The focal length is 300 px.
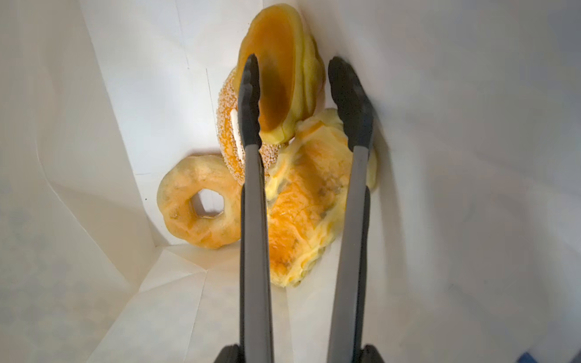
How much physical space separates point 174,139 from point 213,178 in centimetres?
5.2

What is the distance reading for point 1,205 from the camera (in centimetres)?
20.0

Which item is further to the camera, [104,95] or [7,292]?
[104,95]

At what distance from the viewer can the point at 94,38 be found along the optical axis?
252mm

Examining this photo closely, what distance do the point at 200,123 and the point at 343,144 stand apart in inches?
6.54

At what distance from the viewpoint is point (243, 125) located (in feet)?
0.472

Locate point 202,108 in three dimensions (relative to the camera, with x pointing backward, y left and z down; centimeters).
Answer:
(-28.4, 8.2, -6.3)

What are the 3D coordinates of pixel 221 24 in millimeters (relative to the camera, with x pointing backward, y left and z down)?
(-251, 57, -120)

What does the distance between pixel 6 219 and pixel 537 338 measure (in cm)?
33.5

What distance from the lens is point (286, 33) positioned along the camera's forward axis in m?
0.186

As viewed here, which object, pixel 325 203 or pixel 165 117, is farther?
pixel 165 117

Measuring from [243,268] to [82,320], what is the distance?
0.677ft

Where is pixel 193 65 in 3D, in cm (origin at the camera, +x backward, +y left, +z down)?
(-26.7, 8.5, -9.4)

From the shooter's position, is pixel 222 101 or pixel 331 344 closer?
pixel 331 344

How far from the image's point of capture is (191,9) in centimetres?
24.7

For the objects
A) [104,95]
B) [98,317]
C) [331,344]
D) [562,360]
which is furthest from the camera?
[104,95]

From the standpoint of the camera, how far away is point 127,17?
24.9cm

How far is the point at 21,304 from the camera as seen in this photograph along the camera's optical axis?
8.06 inches

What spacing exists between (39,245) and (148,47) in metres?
0.168

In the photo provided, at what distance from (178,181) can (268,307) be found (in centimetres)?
23.6

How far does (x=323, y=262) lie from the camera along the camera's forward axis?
223mm

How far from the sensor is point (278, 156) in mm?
196

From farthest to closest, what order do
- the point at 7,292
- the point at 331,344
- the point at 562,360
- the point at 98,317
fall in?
the point at 98,317, the point at 7,292, the point at 562,360, the point at 331,344
